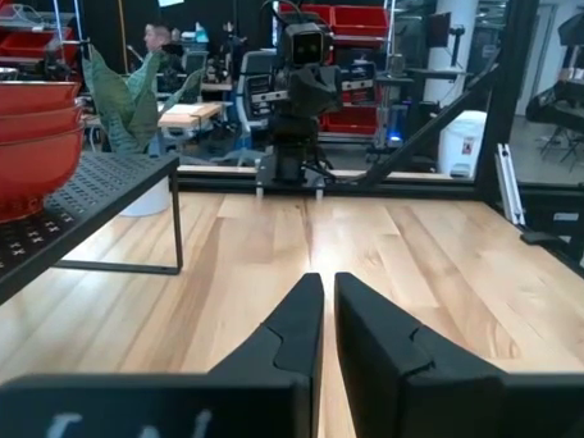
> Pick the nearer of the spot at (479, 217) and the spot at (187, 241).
The spot at (479, 217) and the spot at (187, 241) differ in depth, and the closer of them is the spot at (187, 241).
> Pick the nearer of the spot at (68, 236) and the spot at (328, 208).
The spot at (68, 236) and the spot at (328, 208) differ in depth, and the closer of them is the spot at (68, 236).
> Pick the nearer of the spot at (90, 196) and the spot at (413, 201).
The spot at (90, 196) and the spot at (413, 201) differ in depth, and the closer of them is the spot at (90, 196).
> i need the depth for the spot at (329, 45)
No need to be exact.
In camera coordinates, the spot at (329, 45) has a depth of 58 cm.
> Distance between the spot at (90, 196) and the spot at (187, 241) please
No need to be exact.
The distance separating the spot at (90, 196) and the spot at (187, 241) is roughly 26 cm.
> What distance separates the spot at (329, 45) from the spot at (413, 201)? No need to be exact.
The Euclidean distance from the spot at (329, 45) to the spot at (413, 201) measures 32 cm.
